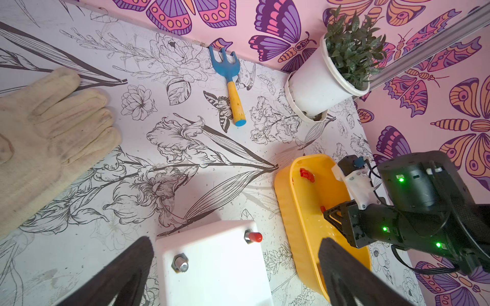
Is the yellow tray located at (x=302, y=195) left or right of the gripper, and by how much?
A) right by 6.1in B) left by 6.1in
A)
Align with the pale glove: left or right?
A) right B) left
B)
Camera distance of the pale glove?
A) 9.0in B) 14.7in C) 24.1in D) 5.5in
A)
How much more forward travel do the fingers need to be level with the yellow tray?
A) 5.1in B) 9.9in
B)
